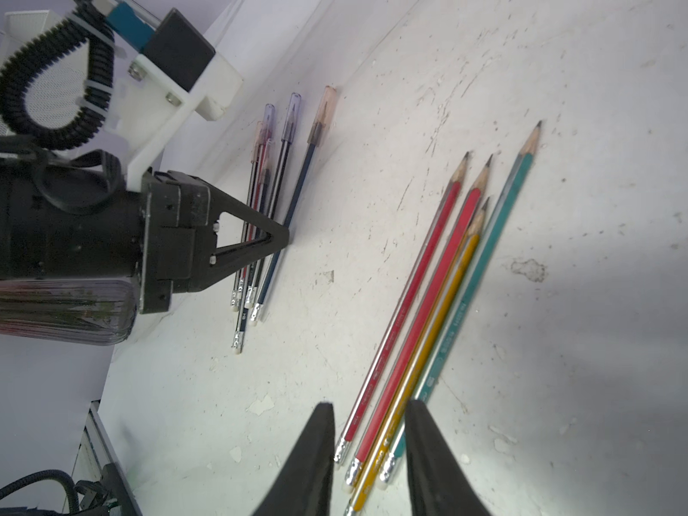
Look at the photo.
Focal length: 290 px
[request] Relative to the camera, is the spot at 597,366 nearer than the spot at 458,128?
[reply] yep
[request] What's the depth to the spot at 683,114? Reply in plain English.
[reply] It's 3.9 in away.
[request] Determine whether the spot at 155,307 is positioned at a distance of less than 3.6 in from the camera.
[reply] nope
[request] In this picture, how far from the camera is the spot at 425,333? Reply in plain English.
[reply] Depth: 5.9 in.
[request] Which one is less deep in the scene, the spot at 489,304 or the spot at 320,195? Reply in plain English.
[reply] I'd say the spot at 489,304.
